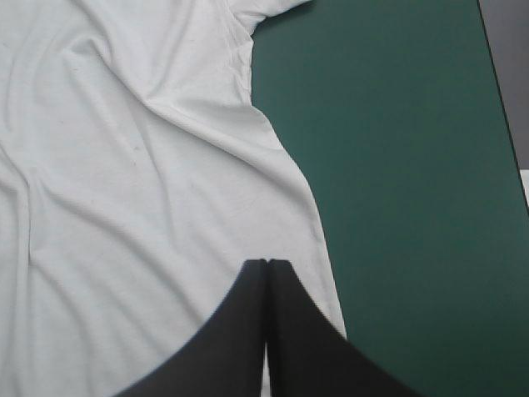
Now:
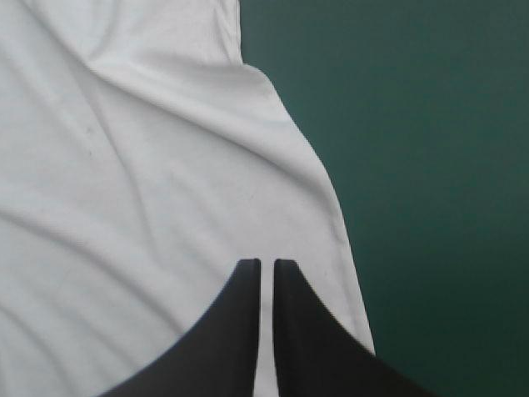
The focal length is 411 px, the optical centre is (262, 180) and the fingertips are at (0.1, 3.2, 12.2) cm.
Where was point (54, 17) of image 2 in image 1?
[126, 71]
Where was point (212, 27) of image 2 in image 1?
[231, 84]
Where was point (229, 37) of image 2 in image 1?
[243, 89]
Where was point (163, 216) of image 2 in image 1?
[183, 213]
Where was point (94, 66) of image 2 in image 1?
[149, 103]
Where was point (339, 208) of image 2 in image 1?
[318, 214]
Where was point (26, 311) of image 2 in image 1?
[64, 280]
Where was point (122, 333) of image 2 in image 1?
[139, 303]
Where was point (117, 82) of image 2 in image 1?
[163, 115]
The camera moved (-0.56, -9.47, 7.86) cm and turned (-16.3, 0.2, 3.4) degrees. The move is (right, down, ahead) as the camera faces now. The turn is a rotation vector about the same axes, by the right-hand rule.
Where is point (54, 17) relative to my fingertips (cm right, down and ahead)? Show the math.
In image 1: (126, 71)
Lens distortion: small
With the camera's turn undone = (126, 71) rotated by (16.3, -0.2, -3.4) degrees = (96, -59)
Parallax in y = -59 − 17 = -76 px
Pixels from centre = -59 − 180 = -239 px
Depth = (focal length × move down − pixels from centre × move ahead) ÷ parallax = (411 × (-9.47) − (-239) × 7.86) ÷ (-76) = (-3892.17 − (-1878.54)) ÷ (-76) = -2013.63 ÷ (-76) = 26.5 cm
Right of the camera ≈ -13.2 cm
Down from the camera ≈ -10.4 cm
Offset = (right, down, depth) − fingertips = (-13.2, -10.4, 26.5) − (0.1, 3.2, 12.2) = (-13.3, -13.6, 14.3) cm
Between the fingers? no
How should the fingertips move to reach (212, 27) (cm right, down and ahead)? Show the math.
In image 1: (231, 84)
Lens distortion: small
With the camera's turn undone = (231, 84) rotated by (16.3, -0.2, -3.4) degrees = (216, -50)
Parallax in y = -50 − 27 = -77 px
Pixels from centre = -50 − 180 = -230 px
Depth = (focal length × move down − pixels from centre × move ahead) ÷ parallax = (411 × (-9.47) − (-230) × 7.86) ÷ (-77) = (-3892.17 − (-1807.8)) ÷ (-77) = -2084.37 ÷ (-77) = 27.1 cm
Right of the camera = (x − centre x) × depth ÷ focal length = (212 − 262) × 27.1 ÷ 411 = -3.3 cm
Down from the camera = (y − centre y) × depth ÷ focal length = (27 − 180) × 27.1 ÷ 411 = -10.1 cm
Offset = (right, down, depth) − fingertips = (-3.3, -10.1, 27.1) − (0.1, 3.2, 12.2) = (-3.4, -13.3, 14.9) cm
Between the fingers? no
